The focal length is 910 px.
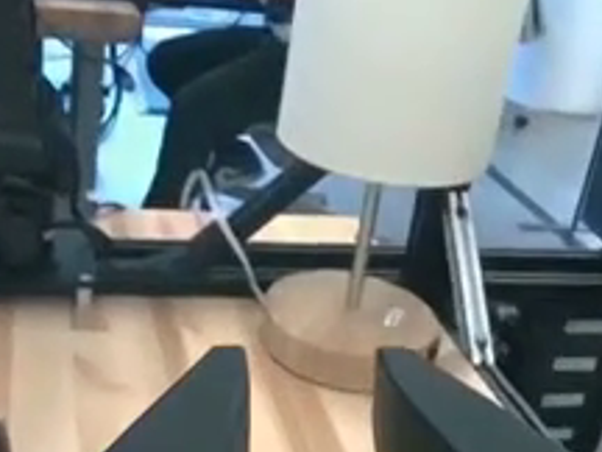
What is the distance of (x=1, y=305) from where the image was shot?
2.421ft

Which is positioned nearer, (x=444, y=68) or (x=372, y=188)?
(x=444, y=68)

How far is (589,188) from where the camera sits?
3300mm

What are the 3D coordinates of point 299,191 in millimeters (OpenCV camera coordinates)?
(-3, -30, 781)

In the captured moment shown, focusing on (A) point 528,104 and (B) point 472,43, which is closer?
(B) point 472,43

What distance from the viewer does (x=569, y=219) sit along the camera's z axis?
3469 millimetres

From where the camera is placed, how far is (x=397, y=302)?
0.775 meters

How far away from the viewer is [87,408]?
626 mm

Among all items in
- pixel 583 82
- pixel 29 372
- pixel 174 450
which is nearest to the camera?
pixel 174 450

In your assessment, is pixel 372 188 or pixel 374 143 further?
pixel 372 188

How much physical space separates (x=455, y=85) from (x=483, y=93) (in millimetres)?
26

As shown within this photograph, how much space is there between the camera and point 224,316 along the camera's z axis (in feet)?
2.540

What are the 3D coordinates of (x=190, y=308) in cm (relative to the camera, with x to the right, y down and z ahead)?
(-9.7, 7.2, 78.1)

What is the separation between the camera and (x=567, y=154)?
3.981 metres

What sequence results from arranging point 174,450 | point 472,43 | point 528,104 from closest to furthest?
point 174,450, point 472,43, point 528,104

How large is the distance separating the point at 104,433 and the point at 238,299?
0.228m

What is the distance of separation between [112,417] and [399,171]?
0.261 metres

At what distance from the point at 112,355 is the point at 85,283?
8.6 centimetres

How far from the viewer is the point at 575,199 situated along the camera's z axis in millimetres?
3617

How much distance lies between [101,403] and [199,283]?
0.610 ft

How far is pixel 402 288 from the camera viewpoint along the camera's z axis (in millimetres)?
844

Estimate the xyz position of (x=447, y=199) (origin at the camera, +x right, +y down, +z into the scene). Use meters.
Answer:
(0.129, -0.023, 0.821)

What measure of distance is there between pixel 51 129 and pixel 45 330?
160 mm
